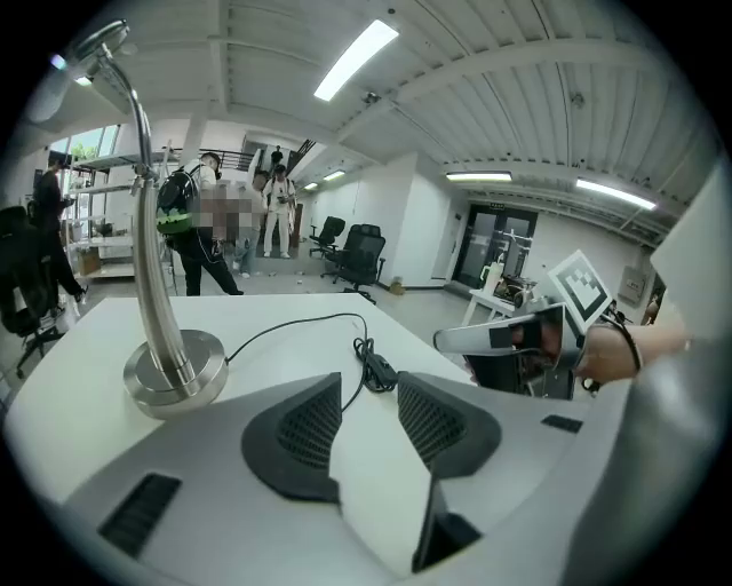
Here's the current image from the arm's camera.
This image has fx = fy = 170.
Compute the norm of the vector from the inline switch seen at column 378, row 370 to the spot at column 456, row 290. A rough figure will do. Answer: Approximately 4.8 metres.
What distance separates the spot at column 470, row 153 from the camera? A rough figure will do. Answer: About 2.3 metres from the camera.
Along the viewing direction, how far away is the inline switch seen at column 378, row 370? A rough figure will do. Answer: Depth: 0.2 metres.
